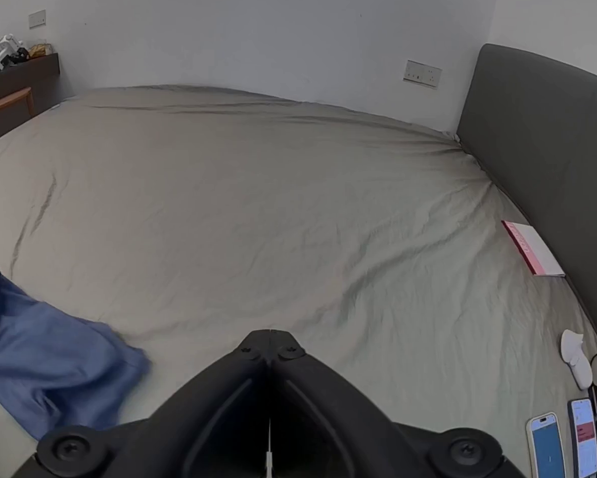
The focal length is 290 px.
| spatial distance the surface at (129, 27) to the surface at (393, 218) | 1.496 metres |
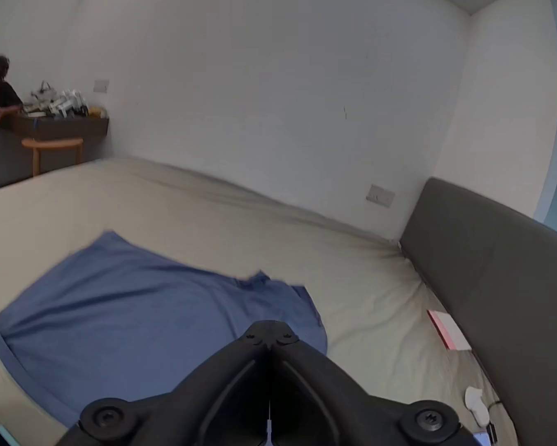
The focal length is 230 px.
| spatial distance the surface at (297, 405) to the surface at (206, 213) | 0.966 metres |
